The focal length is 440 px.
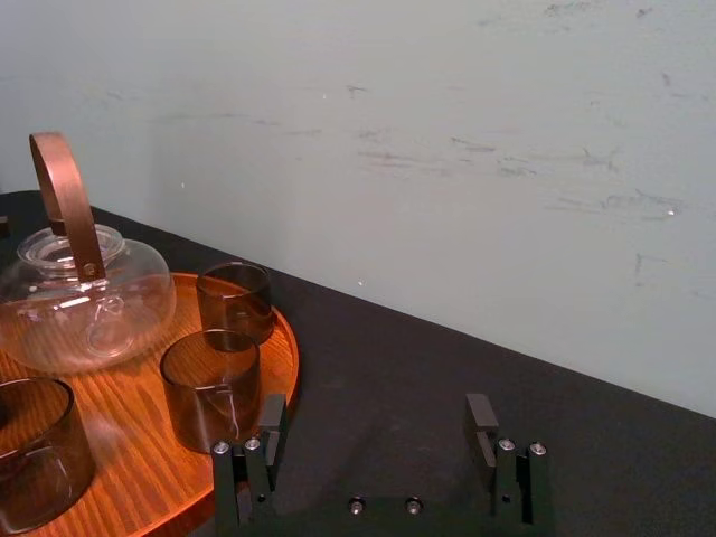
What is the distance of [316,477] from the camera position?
0.951 ft

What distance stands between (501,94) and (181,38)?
1.300ft

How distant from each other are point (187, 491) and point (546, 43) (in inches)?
15.96

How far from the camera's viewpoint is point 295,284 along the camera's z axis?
0.532 metres

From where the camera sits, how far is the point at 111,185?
2.362 ft

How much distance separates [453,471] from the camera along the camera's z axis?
297mm

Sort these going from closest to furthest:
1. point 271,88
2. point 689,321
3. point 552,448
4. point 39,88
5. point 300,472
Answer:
point 300,472, point 552,448, point 689,321, point 271,88, point 39,88

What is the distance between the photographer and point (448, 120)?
392mm

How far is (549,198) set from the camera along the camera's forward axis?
14.64 inches

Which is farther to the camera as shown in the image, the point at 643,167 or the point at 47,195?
the point at 47,195

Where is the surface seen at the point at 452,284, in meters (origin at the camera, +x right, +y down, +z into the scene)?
(0.094, 0.010, 0.448)

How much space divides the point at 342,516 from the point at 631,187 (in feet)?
1.096

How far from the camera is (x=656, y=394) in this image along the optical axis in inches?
14.98

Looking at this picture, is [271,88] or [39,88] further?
[39,88]

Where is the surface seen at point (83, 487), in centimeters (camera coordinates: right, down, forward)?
(-17.1, 13.1, 26.9)

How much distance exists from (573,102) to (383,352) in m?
0.263

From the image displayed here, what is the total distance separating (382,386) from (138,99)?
52.8 cm

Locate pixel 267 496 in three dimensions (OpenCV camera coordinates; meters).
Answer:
(-0.030, 0.071, 0.140)

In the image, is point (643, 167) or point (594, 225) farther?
point (594, 225)

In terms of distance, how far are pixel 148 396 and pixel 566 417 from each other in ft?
1.093

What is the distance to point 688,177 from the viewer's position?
318mm

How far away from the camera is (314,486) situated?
28.4 cm

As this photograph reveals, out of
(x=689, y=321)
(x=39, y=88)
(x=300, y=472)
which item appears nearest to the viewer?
(x=300, y=472)
